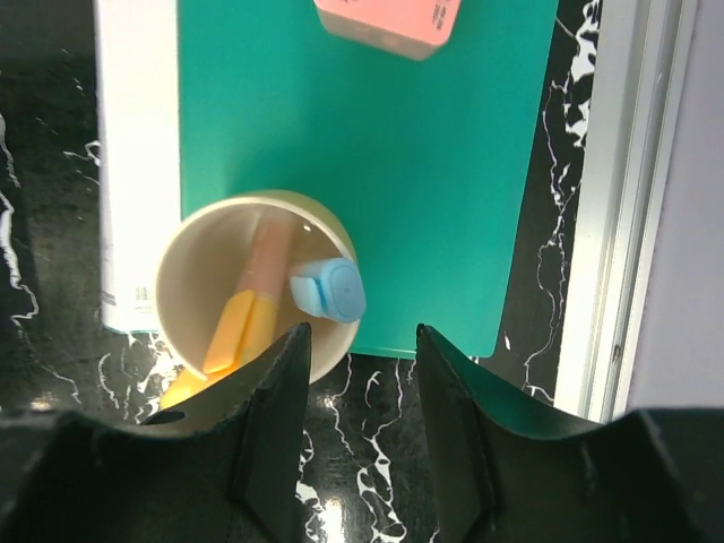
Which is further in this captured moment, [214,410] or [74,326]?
[74,326]

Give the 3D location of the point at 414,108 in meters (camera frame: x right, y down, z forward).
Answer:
(0.027, -0.094, 0.248)

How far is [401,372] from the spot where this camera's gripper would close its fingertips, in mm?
155

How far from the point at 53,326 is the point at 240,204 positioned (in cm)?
20.0

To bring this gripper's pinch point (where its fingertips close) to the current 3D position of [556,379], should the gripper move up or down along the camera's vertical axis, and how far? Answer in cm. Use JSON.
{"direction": "down", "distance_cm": 5.1}

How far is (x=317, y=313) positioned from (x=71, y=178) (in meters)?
0.193

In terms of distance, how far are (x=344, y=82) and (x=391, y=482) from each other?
269mm

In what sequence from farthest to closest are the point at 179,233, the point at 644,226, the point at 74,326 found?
1. the point at 644,226
2. the point at 74,326
3. the point at 179,233

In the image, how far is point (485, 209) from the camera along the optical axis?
26.5cm

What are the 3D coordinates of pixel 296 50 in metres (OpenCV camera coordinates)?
(-0.037, -0.121, 0.236)

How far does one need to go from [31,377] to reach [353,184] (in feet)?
0.813

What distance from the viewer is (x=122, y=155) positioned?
24.6cm

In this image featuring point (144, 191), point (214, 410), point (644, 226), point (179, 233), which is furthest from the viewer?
point (644, 226)

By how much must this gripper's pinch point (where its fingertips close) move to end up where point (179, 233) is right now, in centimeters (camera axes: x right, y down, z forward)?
(-6.7, -3.5, 1.3)

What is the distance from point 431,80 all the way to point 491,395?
20.6cm

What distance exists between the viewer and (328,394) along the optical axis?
299 millimetres

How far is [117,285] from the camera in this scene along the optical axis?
0.264 metres

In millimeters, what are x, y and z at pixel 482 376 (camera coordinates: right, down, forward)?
(26, 22, 98)

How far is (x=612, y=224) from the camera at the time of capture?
10.95 inches

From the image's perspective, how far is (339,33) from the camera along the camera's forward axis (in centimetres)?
22.8

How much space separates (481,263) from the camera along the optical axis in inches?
10.76

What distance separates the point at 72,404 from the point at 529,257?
0.317 meters

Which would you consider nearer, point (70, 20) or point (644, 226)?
point (70, 20)

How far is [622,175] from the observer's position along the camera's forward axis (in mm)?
272

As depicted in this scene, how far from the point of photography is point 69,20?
0.773 ft

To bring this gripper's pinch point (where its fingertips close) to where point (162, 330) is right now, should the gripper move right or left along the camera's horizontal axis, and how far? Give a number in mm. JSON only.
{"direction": "left", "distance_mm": 78}

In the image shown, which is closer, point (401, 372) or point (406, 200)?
point (406, 200)
